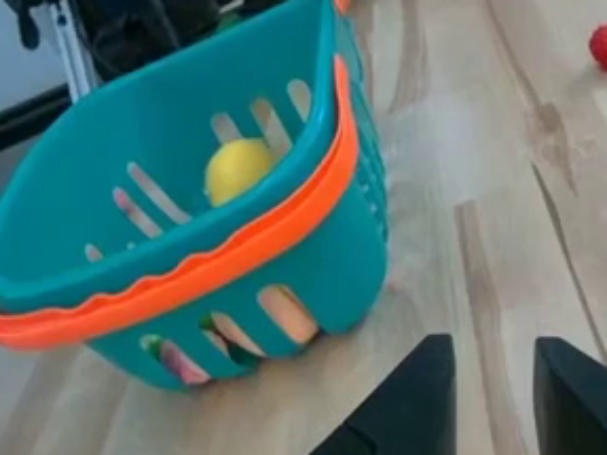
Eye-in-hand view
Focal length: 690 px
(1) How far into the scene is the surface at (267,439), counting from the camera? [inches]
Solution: 11.3
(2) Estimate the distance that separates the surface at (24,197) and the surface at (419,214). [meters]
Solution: 0.188
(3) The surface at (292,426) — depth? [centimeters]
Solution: 28.5
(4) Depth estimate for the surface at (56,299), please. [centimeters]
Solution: 26.8
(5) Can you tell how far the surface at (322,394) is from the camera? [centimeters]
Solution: 29.0
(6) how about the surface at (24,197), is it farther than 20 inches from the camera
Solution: no
